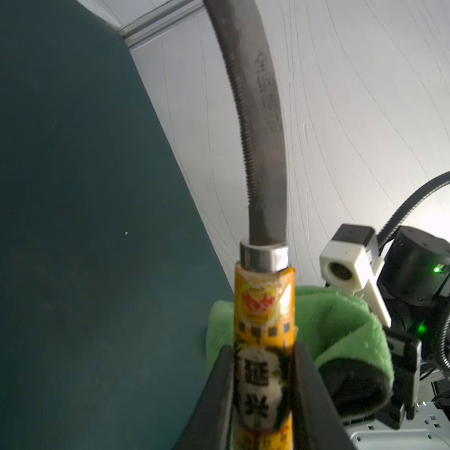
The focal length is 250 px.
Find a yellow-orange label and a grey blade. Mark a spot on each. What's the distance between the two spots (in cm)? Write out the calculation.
Yellow-orange label: pixel (266, 332), depth ≈ 7.0 cm
Grey blade: pixel (236, 17), depth ≈ 5.9 cm
Difference in the image plane ≈ 7.4 cm
Depth difference = 7.0 − 5.9 = 1.1 cm
Distance = √(difference in the image plane² + depth difference²) = √(7.4² + 1.1²) = 7.5 cm
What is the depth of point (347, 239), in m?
0.195
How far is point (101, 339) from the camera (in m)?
0.248
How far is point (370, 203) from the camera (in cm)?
61.3
